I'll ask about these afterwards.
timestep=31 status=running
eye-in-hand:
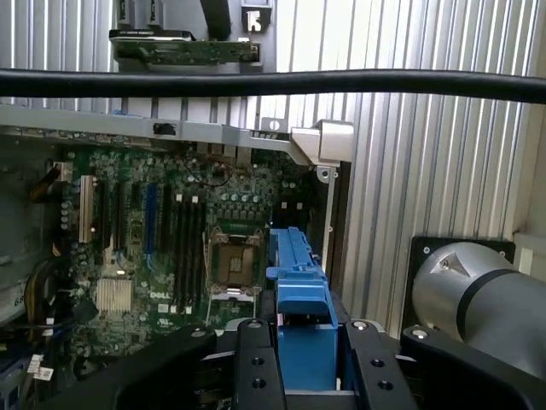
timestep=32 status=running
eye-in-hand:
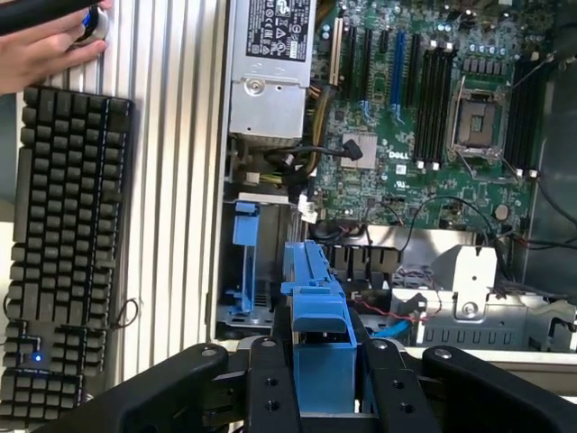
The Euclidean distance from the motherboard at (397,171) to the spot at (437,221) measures 8.9 centimetres.
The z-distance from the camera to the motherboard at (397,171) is 46.6 centimetres.
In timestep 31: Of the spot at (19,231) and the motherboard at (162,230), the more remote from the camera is the motherboard at (162,230).
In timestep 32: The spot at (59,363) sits 44.5 centimetres from the camera.
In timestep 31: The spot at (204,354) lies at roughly 9.8 centimetres from the camera.
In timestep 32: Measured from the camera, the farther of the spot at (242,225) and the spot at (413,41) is the spot at (413,41).
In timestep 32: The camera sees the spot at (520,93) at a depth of 46.5 centimetres.
